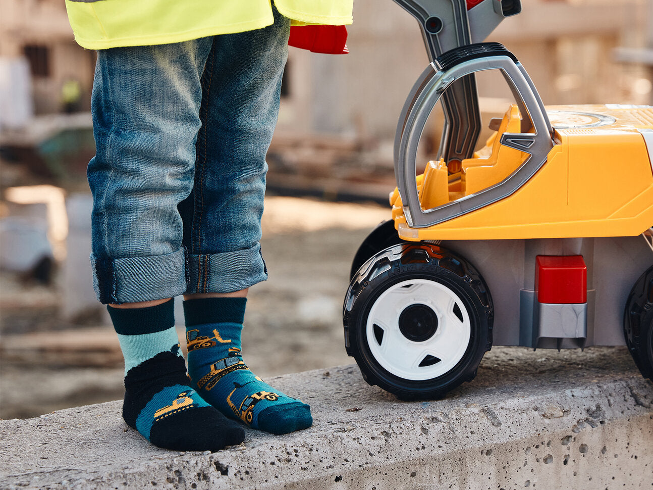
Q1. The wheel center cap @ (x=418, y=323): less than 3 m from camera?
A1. yes

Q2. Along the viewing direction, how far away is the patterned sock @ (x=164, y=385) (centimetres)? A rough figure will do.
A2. 119

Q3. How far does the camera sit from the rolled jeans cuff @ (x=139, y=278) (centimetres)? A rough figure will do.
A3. 115

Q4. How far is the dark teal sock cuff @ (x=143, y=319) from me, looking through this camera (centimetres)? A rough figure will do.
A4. 117

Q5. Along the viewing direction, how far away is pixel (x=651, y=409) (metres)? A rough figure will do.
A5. 1.29

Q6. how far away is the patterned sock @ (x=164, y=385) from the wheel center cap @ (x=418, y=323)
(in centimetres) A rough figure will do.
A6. 29

